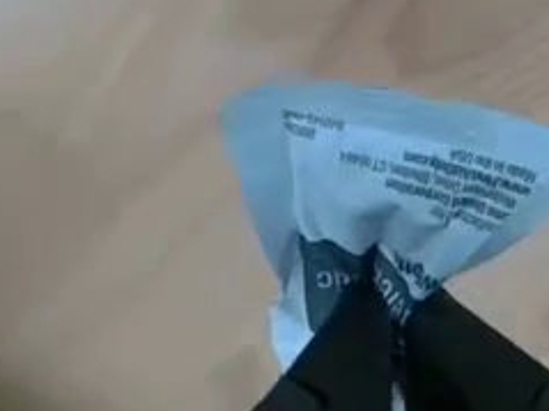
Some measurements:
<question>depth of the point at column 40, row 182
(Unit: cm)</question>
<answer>16.9 centimeters.</answer>
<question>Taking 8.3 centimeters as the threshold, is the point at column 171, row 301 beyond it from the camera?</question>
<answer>Yes.</answer>
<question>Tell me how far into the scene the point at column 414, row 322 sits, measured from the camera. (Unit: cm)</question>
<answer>9.0 centimeters.</answer>
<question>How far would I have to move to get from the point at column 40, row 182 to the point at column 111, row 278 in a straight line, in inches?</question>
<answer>1.2 inches.</answer>
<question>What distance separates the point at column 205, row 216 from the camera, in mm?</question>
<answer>172 millimeters.</answer>
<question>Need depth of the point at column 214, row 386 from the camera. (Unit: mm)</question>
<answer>199 millimeters.</answer>
